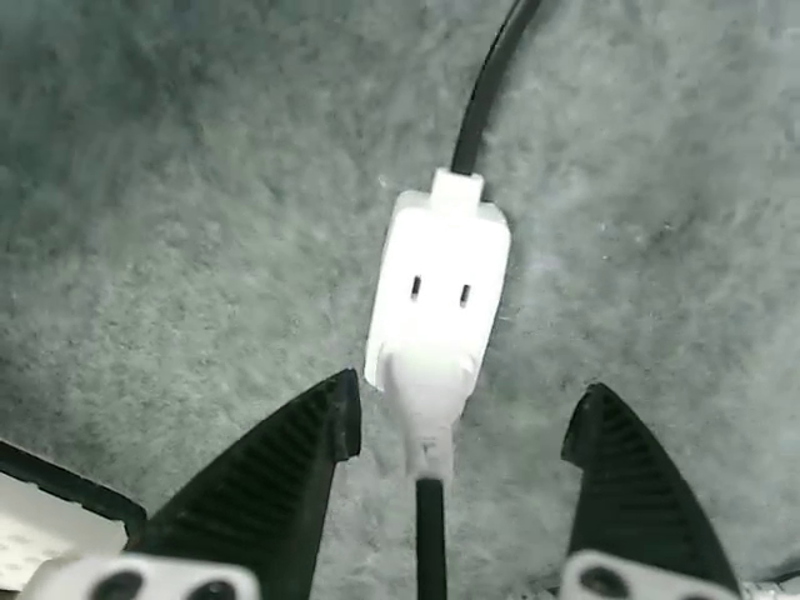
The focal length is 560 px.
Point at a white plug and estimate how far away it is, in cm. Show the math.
Location: (448, 238)
Edges: (373, 312), (488, 333)
Apparent size = √((488 − 373)² + (333 − 312)²) = 117 px
Actual size ≈ 2.9 cm
Distance from the camera = focal length × actual size ÷ apparent size = 560 × 2.9 ÷ 117 = 13.9 cm
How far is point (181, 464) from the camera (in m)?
0.191
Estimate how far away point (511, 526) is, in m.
0.198
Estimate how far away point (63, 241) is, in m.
0.155
